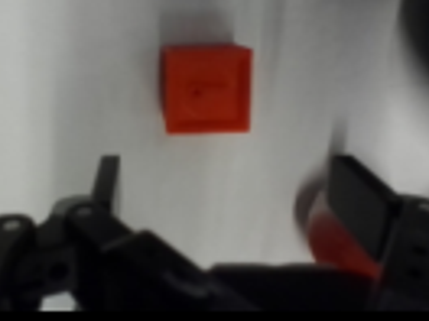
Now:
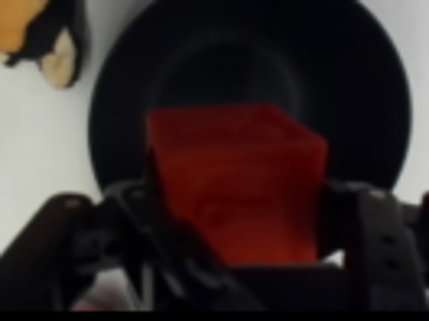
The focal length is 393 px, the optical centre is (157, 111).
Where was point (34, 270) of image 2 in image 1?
on the gripper
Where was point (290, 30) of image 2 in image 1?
out of view
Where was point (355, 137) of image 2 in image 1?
out of view
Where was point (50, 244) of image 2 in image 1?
on the gripper
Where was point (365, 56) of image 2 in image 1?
out of view
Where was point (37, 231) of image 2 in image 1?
on the gripper
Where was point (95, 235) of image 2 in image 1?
on the gripper
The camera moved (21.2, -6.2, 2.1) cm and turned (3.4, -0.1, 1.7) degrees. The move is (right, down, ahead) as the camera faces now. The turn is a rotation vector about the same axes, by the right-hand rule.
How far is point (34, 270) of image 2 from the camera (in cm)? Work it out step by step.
Match in image 1: it moves with the camera, so can't triangulate
Depth by eye ≈ 8.5 cm
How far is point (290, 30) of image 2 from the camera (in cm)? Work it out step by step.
Match in image 1: out of view, so can't triangulate
Depth by eye ≈ 24.6 cm
